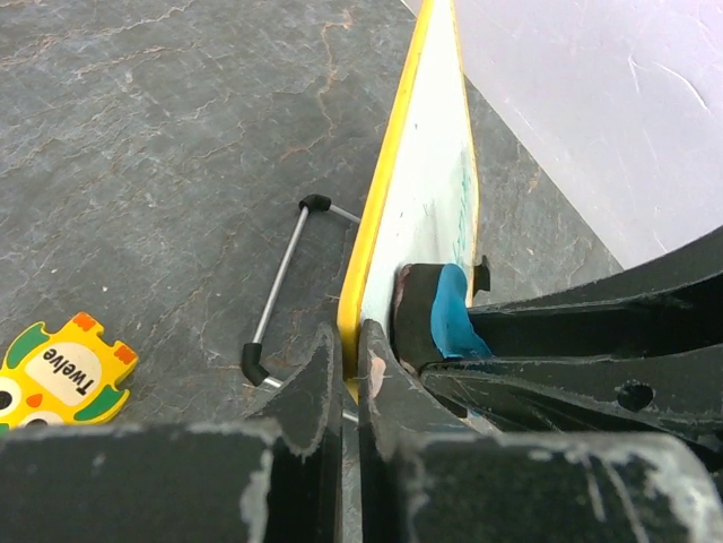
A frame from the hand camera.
the point at column 443, row 373 camera distance: 17.4 centimeters.
real distance the point at column 49, row 60 to the board @ column 427, row 192: 26.5 centimeters.
sensor-to-point at column 615, row 85 distance: 56.4 centimeters.
